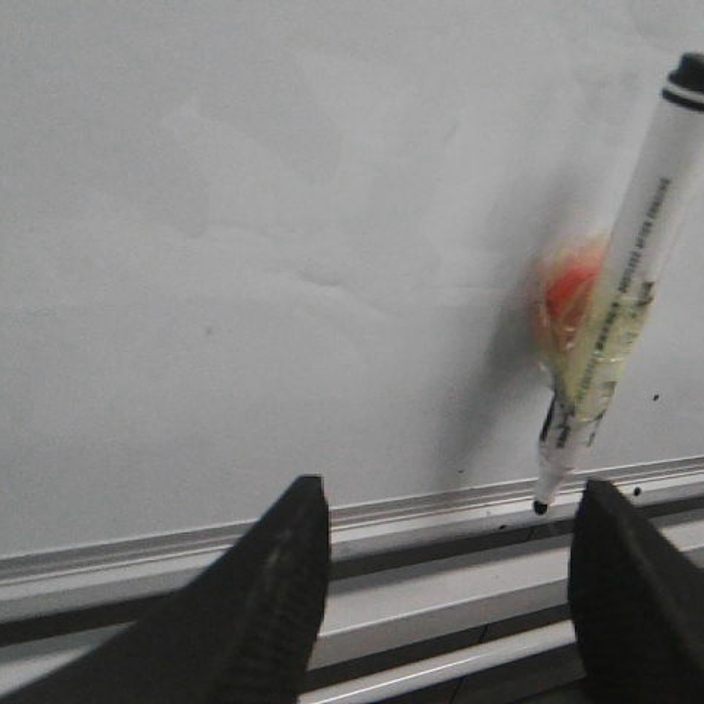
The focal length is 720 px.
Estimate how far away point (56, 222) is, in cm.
14.3
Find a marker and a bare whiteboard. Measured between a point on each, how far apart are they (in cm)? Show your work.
Marker: pixel (698, 91), depth ≈ 15.3 cm
Bare whiteboard: pixel (272, 216), depth ≈ 15.9 cm
Gap across the image ≈ 9.5 cm
Depth gap = 15.9 - 15.3 = 0.6 cm
Total distance = sqrt(gap across the image^2 + depth gap^2) = sqrt(9.5^2 + 0.6^2) = 9.5 cm
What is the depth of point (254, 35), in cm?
13.7
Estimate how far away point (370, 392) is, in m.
0.203
